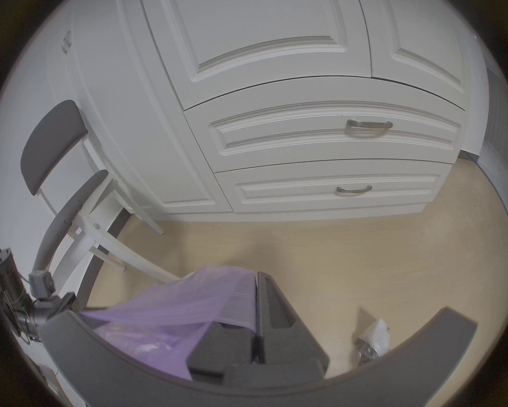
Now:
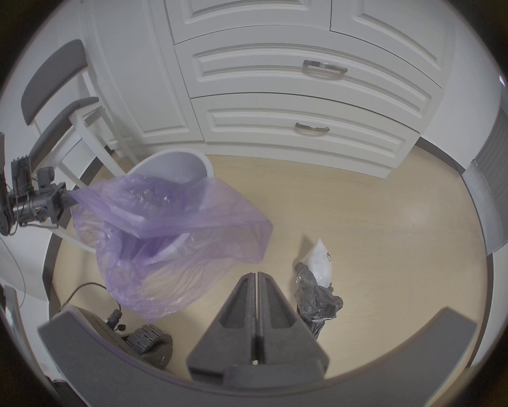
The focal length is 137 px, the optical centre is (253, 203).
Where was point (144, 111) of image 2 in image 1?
[162, 184]
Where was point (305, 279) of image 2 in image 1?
[366, 354]
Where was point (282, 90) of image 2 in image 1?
[322, 157]
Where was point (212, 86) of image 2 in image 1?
[239, 159]
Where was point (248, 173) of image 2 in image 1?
[287, 243]
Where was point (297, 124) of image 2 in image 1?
[338, 188]
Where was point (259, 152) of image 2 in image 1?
[294, 217]
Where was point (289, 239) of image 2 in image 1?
[344, 315]
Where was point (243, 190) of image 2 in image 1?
[287, 265]
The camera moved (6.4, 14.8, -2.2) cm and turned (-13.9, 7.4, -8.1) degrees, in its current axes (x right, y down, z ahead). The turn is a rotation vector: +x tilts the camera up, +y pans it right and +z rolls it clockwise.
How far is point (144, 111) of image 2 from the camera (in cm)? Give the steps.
Same point in image 1: (162, 184)
Lens distortion: too large to triangulate
Depth ≈ 39.7 cm
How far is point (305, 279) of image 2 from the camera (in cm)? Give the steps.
Same point in image 1: (366, 354)
Lens distortion: too large to triangulate
Depth ≈ 26.6 cm
